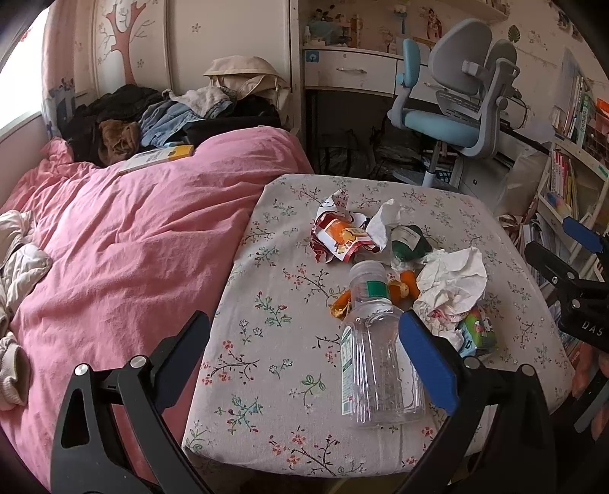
Measure the straight-line distance from pixel (326, 297) to the bottle seen at (377, 364). Report lengths in centimeters.

12.6 cm.

Which one's further back, pixel (218, 290) or the bottle seen at (377, 364)?

Pixel (218, 290).

how far pixel (241, 197) from pixel (406, 345)
Report lengths in centimeters.

35.7 cm.

the depth at pixel (406, 345)? Report lengths in centimeters.

10.0 cm.

How far does pixel (326, 297) lie from the point of view of this shot? Report lengths in centimeters.

26.8 cm.

Along the viewing direction, how far away is pixel (500, 193)? Report lengths in centimeters.

68.1 cm.

Which of these is closer to the viewer: pixel (241, 197) or pixel (323, 250)?

Pixel (323, 250).

